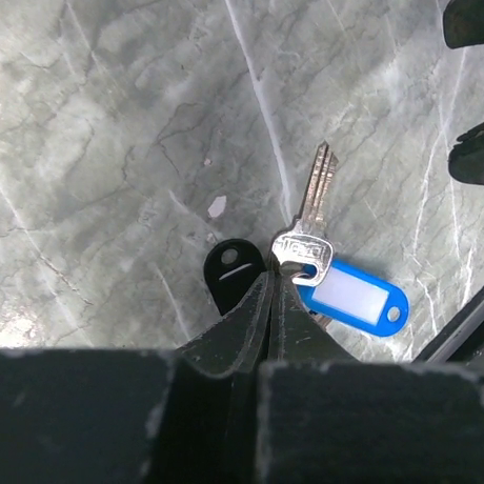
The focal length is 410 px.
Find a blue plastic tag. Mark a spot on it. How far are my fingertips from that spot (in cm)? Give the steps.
Where the fingertips would meet: at (276, 283), depth ≈ 14.9 cm
Blue plastic tag: at (351, 297), depth ≈ 16.7 cm
Forward = object depth - fingertip depth = 16.7 - 14.9 = 1.8 cm
Right of the fingertips ≈ 3.0 cm
Down from the fingertips ≈ 0.8 cm
Total distance = sqrt(forward^2 + right^2 + down^2) = sqrt(1.8^2 + 3.0^2 + 0.8^2) = 3.6 cm
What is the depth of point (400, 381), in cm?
3.2
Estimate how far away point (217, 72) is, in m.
0.124
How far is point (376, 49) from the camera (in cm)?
14.4
